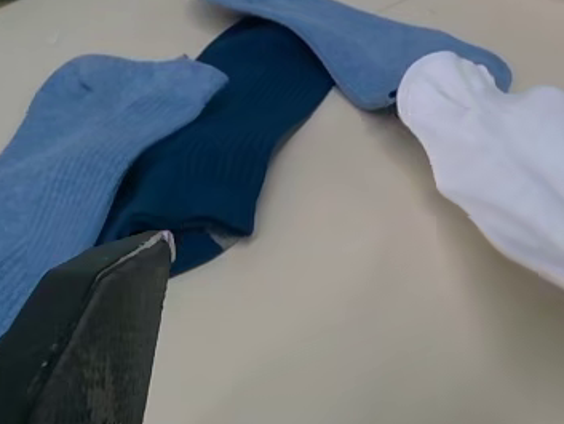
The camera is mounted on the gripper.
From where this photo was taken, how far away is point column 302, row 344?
0.225 m
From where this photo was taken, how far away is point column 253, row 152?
0.279 m
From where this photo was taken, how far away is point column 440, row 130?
0.270 m
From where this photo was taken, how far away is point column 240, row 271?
0.251 m
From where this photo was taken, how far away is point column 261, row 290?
0.243 m
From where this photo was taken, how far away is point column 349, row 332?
0.227 m
